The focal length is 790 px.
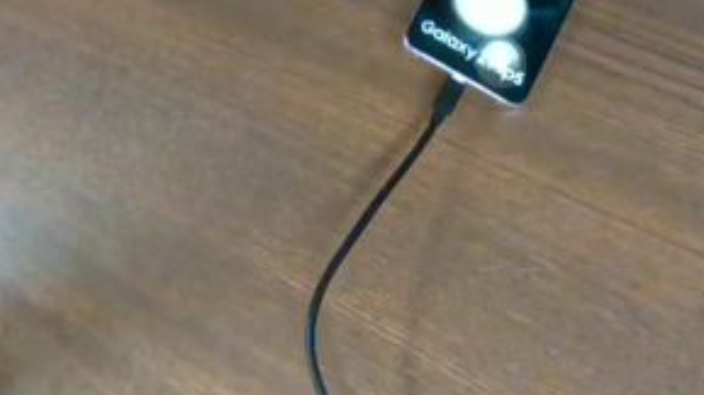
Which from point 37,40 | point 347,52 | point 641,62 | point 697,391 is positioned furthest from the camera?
point 37,40

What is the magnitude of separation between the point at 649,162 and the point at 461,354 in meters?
0.13

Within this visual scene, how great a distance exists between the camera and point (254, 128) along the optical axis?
0.44m

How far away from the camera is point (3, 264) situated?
0.44 metres

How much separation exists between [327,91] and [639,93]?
0.16 m

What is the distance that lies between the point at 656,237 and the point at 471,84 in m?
0.12

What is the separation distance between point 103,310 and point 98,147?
3.87 inches

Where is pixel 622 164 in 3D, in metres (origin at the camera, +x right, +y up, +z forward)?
(0.130, 0.017, 0.406)

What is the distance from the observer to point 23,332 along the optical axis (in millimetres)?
429

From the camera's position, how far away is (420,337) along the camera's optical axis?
0.40 metres

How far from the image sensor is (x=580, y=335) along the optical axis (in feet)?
1.27

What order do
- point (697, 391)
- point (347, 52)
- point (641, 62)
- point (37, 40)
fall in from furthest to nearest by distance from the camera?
point (37, 40), point (347, 52), point (641, 62), point (697, 391)

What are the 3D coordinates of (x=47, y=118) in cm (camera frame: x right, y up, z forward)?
(-18.9, 4.9, 46.9)

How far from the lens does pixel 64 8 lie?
49.2 centimetres

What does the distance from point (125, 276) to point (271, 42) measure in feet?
0.52

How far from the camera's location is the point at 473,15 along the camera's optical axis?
0.43 metres

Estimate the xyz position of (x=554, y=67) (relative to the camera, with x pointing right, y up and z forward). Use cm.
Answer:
(10.3, 6.9, 42.6)

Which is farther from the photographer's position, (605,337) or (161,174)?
(161,174)

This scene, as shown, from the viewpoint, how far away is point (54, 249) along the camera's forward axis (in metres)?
0.44

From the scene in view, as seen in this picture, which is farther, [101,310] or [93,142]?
[93,142]

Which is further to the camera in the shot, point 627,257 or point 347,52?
point 347,52

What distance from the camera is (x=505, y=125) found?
421 millimetres

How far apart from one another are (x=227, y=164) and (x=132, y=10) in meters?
0.13
